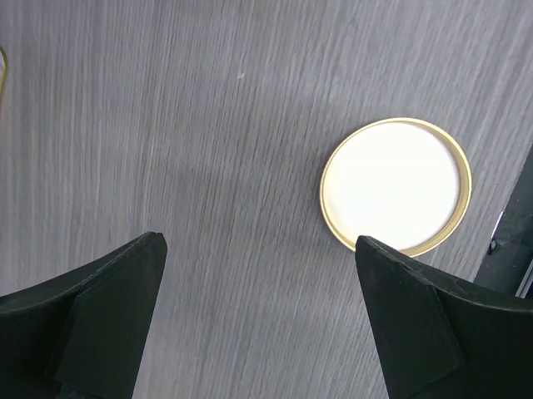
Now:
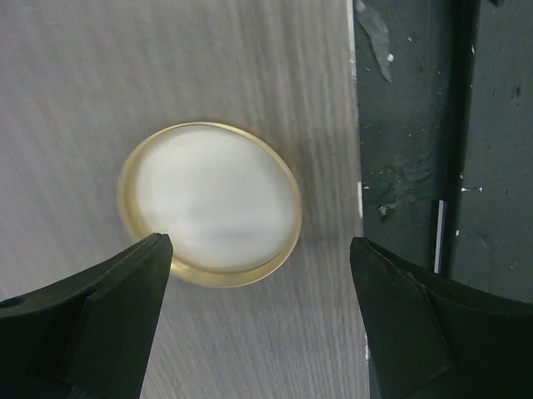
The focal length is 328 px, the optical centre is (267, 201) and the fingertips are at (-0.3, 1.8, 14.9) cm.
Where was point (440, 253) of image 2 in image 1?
[521, 294]
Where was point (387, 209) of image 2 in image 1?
[497, 245]
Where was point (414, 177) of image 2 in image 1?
[527, 226]
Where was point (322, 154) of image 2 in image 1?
[487, 180]
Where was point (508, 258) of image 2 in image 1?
out of view
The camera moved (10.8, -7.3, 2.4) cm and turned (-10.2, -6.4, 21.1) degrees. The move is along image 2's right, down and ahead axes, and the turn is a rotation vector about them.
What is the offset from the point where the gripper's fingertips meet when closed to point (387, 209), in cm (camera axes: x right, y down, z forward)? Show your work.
Match in image 1: (497, 245)
Lens distortion: small
With the camera's turn undone = (497, 245) rotated by (10.2, 6.4, -21.1) degrees = (550, 87)
Parallax in x = 550 − 387 = 163 px
Pixels from centre = 550 − 267 = 283 px
Depth = (focal length × move right − pixels from centre × move ahead) / parallax = (328 × 10.8 − 283 × 2.4) / 163 = (3542.4 − 679.2) / 163 = 2863.2 / 163 = 17.6 cm
Right of the camera = (x − centre x) × depth / focal length = (387 − 267) × 17.6 / 328 = 6.4 cm
Down from the camera = (y − centre y) × depth / focal length = (209 − 201) × 17.6 / 328 = 0.4 cm
From the fingertips = (right, down, depth) − fingertips = (6.4, 0.4, 17.6) − (-0.3, 1.8, 14.9) = (6.7, -1.4, 2.7) cm
Would closing now pinch that exact spot? no
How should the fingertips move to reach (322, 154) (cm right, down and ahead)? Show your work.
Match in image 1: (487, 180)
Lens distortion: small
With the camera's turn undone = (487, 180) rotated by (10.2, 6.4, -21.1) degrees = (520, 19)
Parallax in x = 520 − 322 = 198 px
Pixels from centre = 520 − 267 = 253 px
Depth = (focal length × move right − pixels from centre × move ahead) / parallax = (328 × 10.8 − 253 × 2.4) / 198 = (3542.4 − 607.2) / 198 = 2935.2 / 198 = 14.8 cm
Right of the camera = (x − centre x) × depth / focal length = (322 − 267) × 14.8 / 328 = 2.5 cm
Down from the camera = (y − centre y) × depth / focal length = (154 − 201) × 14.8 / 328 = -2.1 cm
From the fingertips = (right, down, depth) − fingertips = (2.5, -2.1, 14.8) − (-0.3, 1.8, 14.9) = (2.8, -3.9, -0.1) cm
Would closing now pinch that exact spot? no
